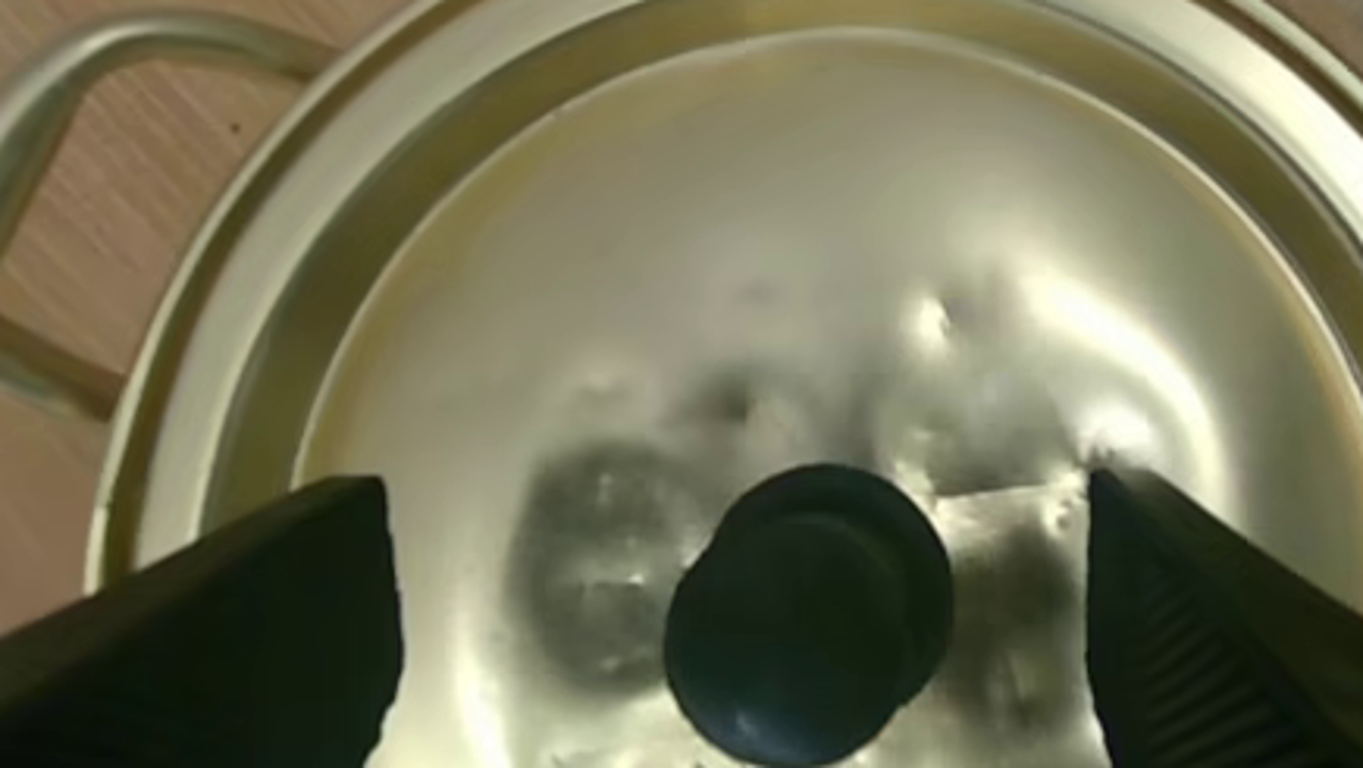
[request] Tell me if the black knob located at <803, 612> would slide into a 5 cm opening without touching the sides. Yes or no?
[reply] Yes
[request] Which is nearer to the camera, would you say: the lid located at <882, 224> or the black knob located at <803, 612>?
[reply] The black knob
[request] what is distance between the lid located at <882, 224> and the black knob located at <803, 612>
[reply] 0.05 m
